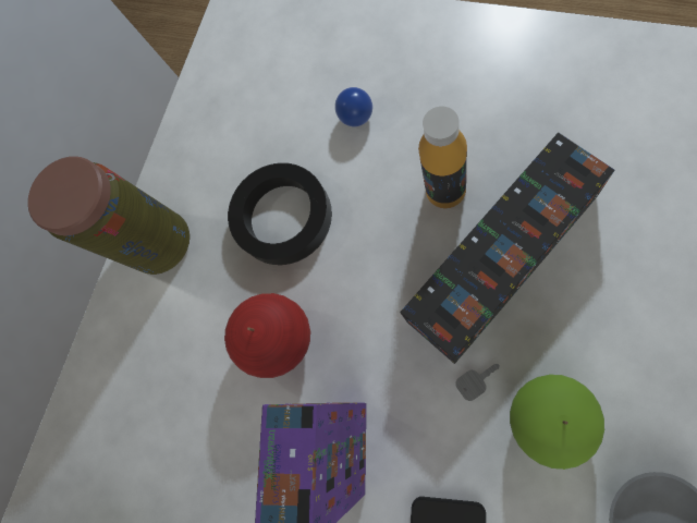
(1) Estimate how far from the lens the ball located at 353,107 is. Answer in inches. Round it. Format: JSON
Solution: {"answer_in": 22}
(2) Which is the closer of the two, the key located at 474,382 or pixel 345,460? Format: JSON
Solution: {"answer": "pixel 345,460"}
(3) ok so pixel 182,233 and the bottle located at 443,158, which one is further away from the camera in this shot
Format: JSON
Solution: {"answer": "pixel 182,233"}
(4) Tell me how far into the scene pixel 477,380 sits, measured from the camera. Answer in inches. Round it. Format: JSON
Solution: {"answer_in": 19}
